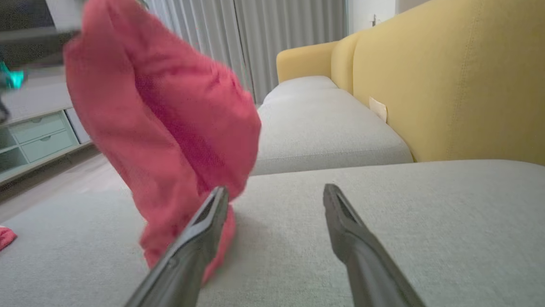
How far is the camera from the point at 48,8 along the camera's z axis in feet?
7.57

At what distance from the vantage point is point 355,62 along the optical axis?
4.695 ft

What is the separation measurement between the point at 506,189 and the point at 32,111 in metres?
3.10

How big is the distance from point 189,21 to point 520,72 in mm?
3970

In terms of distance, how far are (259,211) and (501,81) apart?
51.9cm

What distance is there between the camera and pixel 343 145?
62.4cm

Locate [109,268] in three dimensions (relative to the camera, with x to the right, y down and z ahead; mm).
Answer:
(-189, 132, 256)

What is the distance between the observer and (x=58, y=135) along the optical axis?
1.93m

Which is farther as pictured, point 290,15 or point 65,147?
point 290,15

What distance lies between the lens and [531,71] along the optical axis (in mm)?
425

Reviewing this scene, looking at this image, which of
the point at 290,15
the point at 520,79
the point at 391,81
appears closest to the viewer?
the point at 520,79

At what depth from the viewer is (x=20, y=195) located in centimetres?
159.5

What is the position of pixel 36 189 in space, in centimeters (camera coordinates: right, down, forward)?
(-177.4, 26.1, 167.5)

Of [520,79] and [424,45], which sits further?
[424,45]

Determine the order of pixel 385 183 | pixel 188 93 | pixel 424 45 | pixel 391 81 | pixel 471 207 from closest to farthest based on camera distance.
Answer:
pixel 188 93, pixel 471 207, pixel 385 183, pixel 424 45, pixel 391 81

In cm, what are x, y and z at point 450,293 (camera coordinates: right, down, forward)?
(14.5, 11.3, 17.6)

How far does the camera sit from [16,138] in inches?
64.45

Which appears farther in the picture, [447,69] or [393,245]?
[447,69]

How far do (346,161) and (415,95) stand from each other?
0.845ft

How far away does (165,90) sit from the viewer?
201mm

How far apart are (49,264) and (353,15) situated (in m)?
3.31

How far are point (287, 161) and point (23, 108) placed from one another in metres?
2.67

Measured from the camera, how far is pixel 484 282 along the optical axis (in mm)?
180
